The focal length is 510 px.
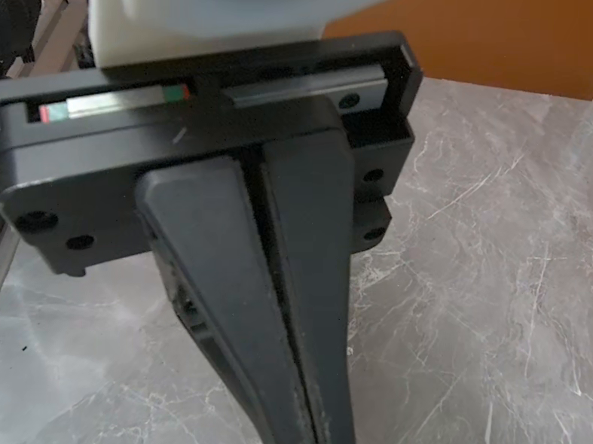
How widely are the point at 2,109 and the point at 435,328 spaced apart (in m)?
0.283

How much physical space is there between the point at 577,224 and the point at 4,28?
463mm

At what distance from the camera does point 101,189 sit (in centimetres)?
10.9

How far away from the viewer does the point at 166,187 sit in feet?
0.348

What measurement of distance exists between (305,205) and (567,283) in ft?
1.162

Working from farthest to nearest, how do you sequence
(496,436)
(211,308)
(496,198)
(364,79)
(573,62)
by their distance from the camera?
(573,62), (496,198), (496,436), (364,79), (211,308)

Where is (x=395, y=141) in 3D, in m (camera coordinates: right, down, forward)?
(0.028, -0.021, 0.138)

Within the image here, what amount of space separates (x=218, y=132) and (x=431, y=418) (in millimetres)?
229

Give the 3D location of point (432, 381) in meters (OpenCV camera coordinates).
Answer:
(0.084, 0.091, 0.300)

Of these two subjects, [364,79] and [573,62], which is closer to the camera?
[364,79]

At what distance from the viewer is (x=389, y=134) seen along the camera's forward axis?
13.9cm

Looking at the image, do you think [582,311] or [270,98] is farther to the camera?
[582,311]

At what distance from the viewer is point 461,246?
400 millimetres

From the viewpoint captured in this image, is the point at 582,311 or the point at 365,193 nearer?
the point at 365,193

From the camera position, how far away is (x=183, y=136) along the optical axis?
11.1 centimetres

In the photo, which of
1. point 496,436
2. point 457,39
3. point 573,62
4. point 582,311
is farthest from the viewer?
point 573,62

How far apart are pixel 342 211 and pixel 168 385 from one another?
7.77 inches

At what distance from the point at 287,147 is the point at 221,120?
15 mm

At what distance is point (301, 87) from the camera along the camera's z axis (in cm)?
12.5

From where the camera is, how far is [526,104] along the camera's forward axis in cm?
63.8

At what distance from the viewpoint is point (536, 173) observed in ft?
1.677

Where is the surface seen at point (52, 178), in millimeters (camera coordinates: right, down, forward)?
(-46, -8, 103)

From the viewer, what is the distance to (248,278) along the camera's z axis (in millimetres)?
106
